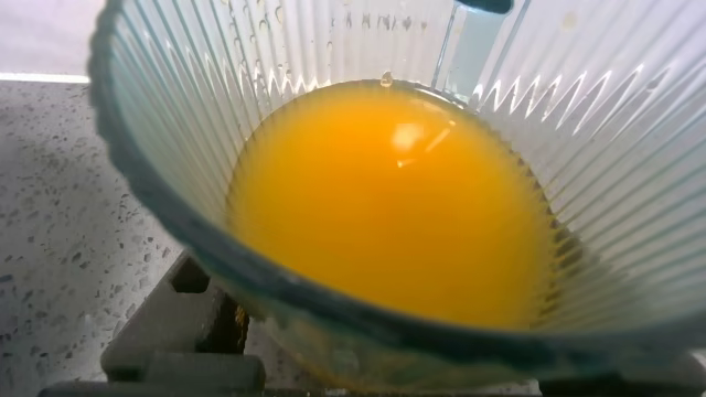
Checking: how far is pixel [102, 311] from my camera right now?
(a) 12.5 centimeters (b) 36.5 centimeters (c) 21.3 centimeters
(a)
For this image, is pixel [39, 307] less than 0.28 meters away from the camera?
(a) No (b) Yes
(b)
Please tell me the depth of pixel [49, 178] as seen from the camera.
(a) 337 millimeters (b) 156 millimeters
(b)
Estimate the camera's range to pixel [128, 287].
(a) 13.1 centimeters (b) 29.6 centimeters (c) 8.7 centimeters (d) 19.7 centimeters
(a)
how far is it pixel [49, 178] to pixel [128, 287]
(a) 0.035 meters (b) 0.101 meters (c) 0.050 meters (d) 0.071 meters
(d)
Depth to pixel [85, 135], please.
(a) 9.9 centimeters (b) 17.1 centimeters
(b)
